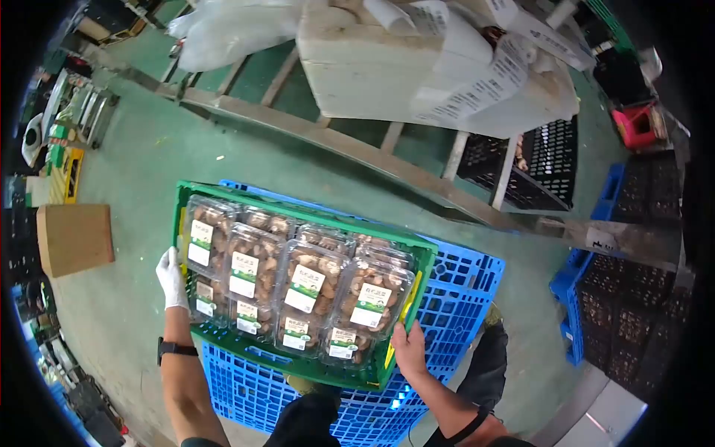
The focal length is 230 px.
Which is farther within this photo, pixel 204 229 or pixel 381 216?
pixel 381 216

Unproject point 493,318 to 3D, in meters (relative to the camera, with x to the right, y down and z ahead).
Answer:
(0.592, 0.435, 0.762)

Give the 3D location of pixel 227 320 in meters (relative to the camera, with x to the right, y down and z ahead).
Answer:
(-0.341, 0.284, 0.507)

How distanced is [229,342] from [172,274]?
242 millimetres

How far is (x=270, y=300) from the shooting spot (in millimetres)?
442

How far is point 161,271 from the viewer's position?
0.364 meters

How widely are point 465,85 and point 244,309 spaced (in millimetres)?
626

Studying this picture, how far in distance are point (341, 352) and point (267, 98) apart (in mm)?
617

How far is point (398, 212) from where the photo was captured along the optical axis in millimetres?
792

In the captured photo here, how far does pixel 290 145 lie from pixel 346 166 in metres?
0.213

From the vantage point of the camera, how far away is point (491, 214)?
456 mm

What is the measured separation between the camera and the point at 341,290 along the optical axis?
440 millimetres

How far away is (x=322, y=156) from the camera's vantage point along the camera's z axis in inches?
29.69

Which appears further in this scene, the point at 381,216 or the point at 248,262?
the point at 381,216

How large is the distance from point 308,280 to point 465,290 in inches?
21.22

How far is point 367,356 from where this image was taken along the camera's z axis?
0.507 m

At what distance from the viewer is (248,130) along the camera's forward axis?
0.766 metres

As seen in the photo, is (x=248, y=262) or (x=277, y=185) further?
(x=277, y=185)

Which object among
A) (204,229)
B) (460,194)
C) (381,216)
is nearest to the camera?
(204,229)

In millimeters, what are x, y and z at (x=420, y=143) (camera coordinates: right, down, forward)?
(233, -251, 748)

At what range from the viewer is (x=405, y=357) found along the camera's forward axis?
38.2cm

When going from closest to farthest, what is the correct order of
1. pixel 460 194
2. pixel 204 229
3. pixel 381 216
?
1. pixel 204 229
2. pixel 460 194
3. pixel 381 216

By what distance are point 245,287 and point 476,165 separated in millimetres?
781
